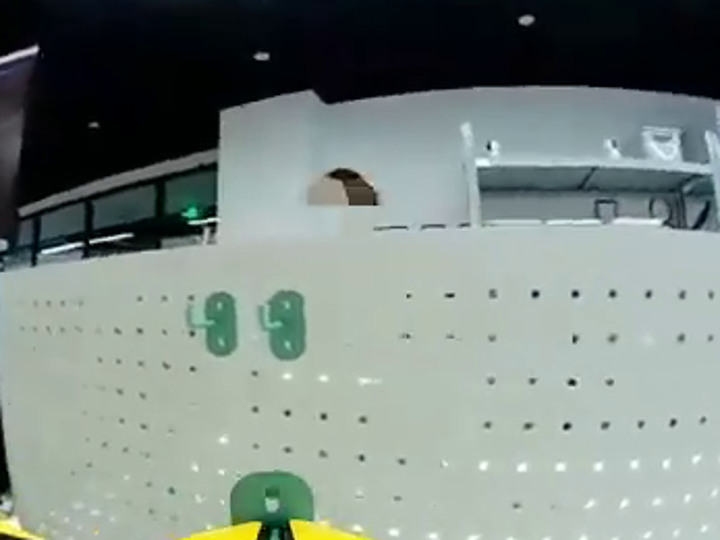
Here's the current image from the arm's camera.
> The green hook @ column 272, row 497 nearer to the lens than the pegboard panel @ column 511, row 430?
yep
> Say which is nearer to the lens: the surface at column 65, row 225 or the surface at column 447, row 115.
surface at column 447, row 115
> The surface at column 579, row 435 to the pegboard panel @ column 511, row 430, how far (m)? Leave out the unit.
0.045
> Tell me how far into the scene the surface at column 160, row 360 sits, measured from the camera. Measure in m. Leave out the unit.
0.304
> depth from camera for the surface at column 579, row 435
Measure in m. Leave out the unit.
0.231
